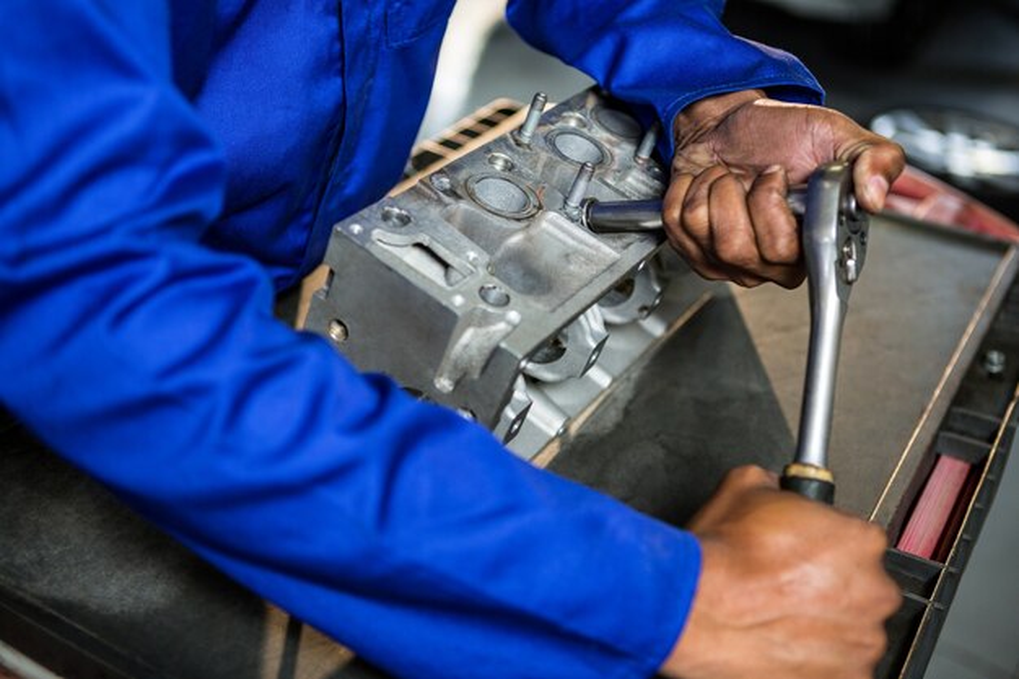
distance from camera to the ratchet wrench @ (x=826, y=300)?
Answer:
103.6cm
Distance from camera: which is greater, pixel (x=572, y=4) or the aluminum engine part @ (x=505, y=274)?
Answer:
Pixel (x=572, y=4)
